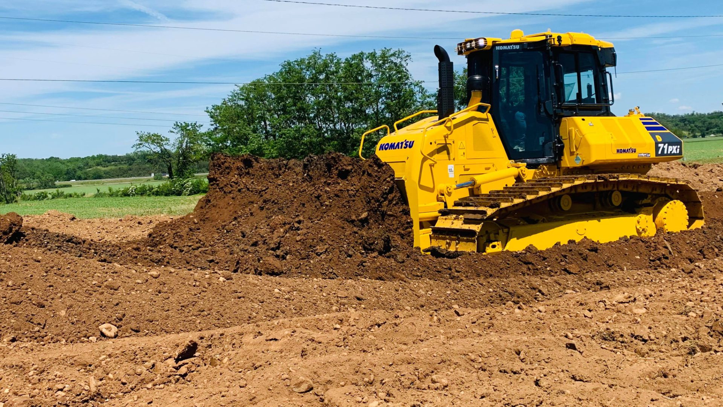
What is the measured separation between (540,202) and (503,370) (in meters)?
4.47

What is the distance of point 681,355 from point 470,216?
3.37 metres

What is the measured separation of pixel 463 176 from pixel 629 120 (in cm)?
295

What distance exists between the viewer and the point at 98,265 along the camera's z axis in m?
7.60

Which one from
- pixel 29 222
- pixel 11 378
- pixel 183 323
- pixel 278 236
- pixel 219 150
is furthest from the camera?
pixel 219 150

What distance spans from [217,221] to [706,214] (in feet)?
30.2

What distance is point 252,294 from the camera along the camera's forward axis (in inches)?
281

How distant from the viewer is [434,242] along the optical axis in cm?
898

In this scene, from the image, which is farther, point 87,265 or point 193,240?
point 193,240

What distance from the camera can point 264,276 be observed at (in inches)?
316

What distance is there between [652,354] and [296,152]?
33207 mm

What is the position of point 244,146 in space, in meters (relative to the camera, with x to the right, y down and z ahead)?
(-7.30, -3.54, 40.41)

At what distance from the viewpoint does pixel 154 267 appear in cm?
812

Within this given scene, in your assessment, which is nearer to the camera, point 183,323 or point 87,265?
point 183,323

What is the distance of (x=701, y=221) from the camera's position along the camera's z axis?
35.7ft

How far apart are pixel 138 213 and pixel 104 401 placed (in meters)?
18.1

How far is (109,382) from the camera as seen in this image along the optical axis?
5094mm

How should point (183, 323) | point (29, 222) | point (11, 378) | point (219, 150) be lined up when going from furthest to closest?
1. point (219, 150)
2. point (29, 222)
3. point (183, 323)
4. point (11, 378)

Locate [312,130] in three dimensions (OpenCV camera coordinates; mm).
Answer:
(-2824, -4198, 37500)

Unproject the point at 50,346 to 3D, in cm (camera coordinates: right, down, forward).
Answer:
(-281, 129, 584)

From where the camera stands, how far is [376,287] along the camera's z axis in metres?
7.68

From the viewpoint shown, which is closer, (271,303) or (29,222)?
(271,303)

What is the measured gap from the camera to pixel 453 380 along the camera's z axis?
5027 millimetres
